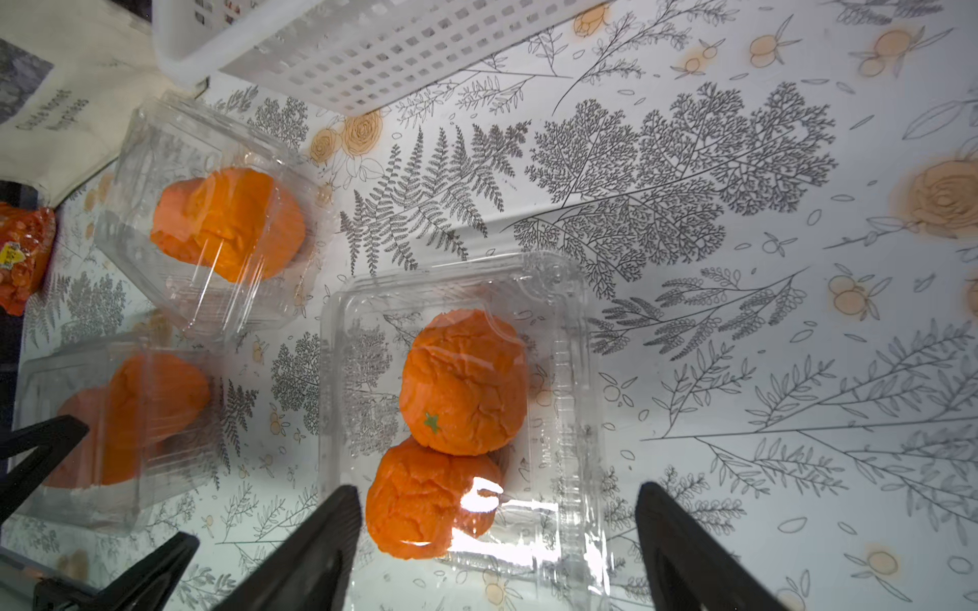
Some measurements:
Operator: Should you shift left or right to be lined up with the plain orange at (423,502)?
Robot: left
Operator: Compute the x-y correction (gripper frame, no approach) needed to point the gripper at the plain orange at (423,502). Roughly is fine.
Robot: 3cm to the left / 5cm down
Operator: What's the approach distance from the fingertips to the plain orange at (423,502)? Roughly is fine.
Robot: about 4cm
